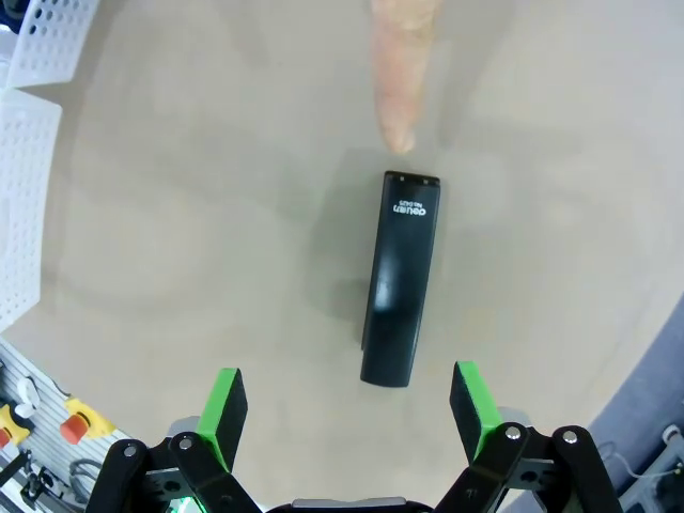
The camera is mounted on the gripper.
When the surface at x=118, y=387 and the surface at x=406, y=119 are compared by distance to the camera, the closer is the surface at x=406, y=119.
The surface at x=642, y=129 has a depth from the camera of 18.6 cm.
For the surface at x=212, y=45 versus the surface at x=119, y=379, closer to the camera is the surface at x=212, y=45.
